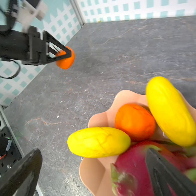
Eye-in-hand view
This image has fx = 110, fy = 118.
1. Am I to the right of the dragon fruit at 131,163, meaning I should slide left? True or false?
false
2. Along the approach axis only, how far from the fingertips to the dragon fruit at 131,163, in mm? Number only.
41
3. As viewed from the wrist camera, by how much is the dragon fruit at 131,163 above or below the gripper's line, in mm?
74 down
